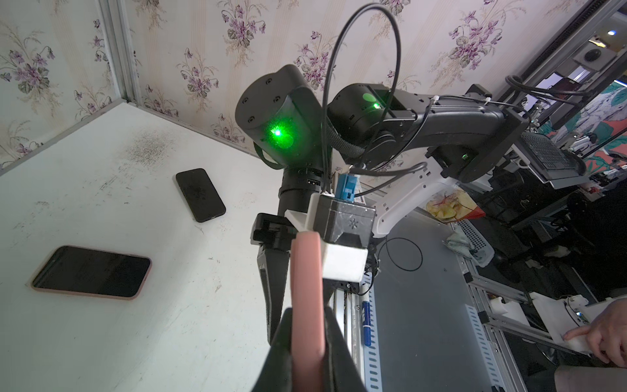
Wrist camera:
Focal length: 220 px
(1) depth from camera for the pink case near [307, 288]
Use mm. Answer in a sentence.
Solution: The pink case near [307, 288] sits 78 millimetres from the camera.
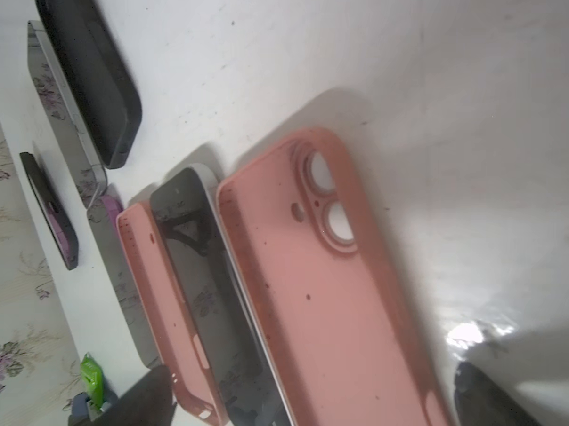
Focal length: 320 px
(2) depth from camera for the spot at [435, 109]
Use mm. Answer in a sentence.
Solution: The spot at [435, 109] sits 79 millimetres from the camera.
